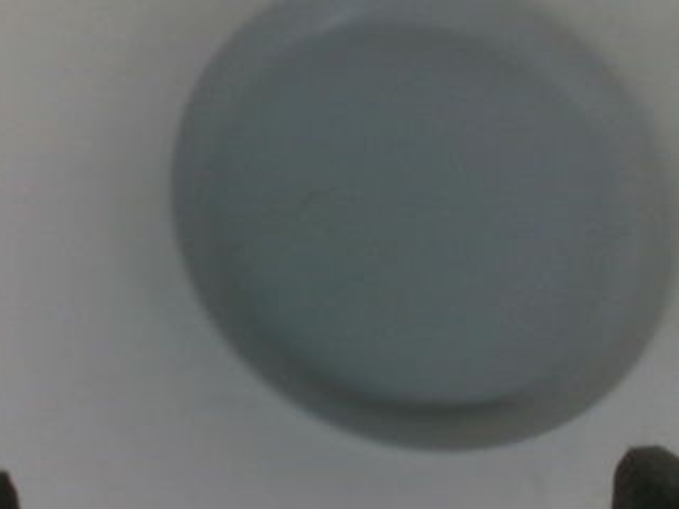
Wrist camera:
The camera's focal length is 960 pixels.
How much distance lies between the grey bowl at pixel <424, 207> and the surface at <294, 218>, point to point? 0.048 m
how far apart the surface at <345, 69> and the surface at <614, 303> 0.130 m
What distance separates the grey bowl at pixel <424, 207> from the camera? 0.352 m
